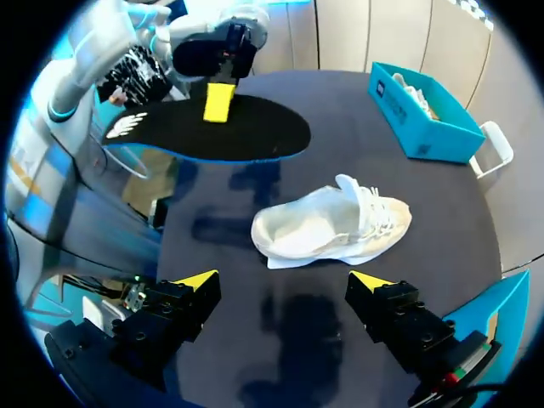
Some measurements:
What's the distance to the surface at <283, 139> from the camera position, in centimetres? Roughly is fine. 16
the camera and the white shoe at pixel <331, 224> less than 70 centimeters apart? Yes
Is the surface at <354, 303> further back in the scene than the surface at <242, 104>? No
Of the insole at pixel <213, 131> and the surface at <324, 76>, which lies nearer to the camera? insole at pixel <213, 131>
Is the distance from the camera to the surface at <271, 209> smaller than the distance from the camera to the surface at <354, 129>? Yes
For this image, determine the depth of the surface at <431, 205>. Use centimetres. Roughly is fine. 32
